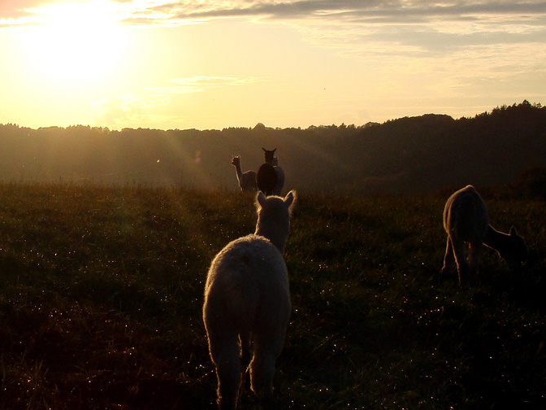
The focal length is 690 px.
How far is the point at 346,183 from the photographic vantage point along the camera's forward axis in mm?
49130

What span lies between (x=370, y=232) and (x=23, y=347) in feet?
26.4

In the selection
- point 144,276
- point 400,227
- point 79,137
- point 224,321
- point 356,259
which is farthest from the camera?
point 79,137

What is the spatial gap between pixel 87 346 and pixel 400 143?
58.8 metres

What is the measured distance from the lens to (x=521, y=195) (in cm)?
2263

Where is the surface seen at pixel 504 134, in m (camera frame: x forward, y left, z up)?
(62.24, -19.49, 6.06)

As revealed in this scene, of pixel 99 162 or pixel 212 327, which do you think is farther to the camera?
pixel 99 162

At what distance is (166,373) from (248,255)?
5.39 ft

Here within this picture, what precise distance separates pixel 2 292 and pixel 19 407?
3.06 m

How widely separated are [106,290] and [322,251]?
4479 mm

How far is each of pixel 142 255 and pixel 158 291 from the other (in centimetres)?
169

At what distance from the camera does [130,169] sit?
46.4 meters

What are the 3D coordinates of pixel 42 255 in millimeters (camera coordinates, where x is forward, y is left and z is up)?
(10219, 3541, -792)

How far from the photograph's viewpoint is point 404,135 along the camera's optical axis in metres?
65.9

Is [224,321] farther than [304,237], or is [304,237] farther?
[304,237]

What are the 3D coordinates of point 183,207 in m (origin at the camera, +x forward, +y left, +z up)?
(14.90, 1.97, -0.05)

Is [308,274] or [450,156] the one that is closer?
[308,274]

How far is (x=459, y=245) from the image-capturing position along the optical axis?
11.0m

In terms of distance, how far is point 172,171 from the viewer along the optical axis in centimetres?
4722

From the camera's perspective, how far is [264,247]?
660 cm

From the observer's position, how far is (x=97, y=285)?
9.19 meters

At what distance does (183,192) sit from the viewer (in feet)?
57.2

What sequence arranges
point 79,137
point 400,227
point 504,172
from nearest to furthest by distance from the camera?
point 400,227
point 504,172
point 79,137
